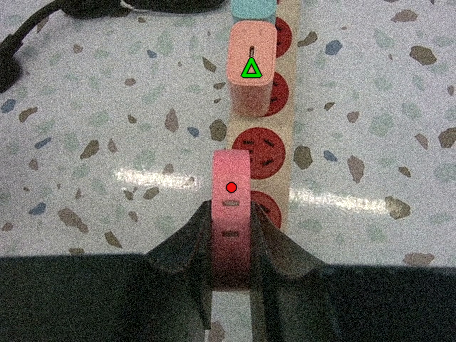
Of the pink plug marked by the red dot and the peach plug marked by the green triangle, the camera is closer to the pink plug.
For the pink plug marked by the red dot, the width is 0.6 inches.
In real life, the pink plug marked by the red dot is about 2.3 inches long.
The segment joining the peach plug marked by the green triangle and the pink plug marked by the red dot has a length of 3.0 inches.
